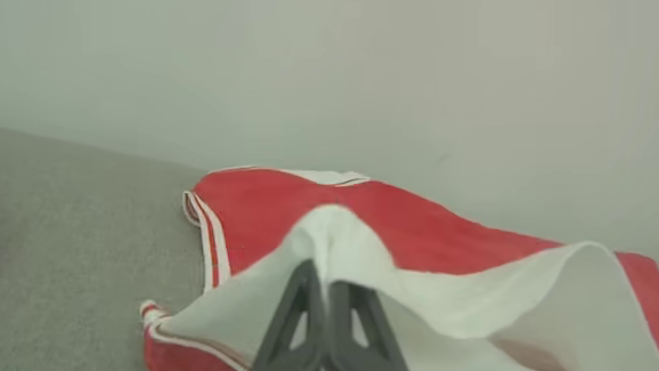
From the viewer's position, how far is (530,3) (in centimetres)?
58.2

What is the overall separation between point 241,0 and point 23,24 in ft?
0.688

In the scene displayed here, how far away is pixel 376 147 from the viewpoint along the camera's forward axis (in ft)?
2.070

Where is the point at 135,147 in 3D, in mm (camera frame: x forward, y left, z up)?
(601, 210, 40)

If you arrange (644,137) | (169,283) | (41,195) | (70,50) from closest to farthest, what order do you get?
(169,283) → (41,195) → (70,50) → (644,137)

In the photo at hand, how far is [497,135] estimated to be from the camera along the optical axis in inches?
25.19

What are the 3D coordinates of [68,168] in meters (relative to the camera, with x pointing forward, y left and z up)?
(0.392, 0.186, 0.012)

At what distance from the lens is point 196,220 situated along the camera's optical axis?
14.40 inches

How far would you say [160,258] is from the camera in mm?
323

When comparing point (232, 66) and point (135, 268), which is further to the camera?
point (232, 66)

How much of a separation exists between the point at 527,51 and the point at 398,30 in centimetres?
14.1

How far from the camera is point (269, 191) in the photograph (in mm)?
431

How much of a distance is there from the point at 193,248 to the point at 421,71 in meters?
0.353

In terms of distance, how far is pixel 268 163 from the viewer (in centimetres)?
62.5

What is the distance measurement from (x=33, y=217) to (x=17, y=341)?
0.104 m

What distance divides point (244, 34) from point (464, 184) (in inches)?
11.87

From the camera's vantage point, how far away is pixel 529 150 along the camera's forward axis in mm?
651

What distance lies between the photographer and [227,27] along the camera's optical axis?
0.561 m

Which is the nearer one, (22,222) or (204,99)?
(22,222)

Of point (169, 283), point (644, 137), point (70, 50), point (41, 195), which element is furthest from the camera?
point (644, 137)

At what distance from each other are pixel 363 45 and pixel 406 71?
0.054 meters

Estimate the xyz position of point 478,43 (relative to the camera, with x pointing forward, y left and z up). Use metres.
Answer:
(0.593, -0.154, 0.144)
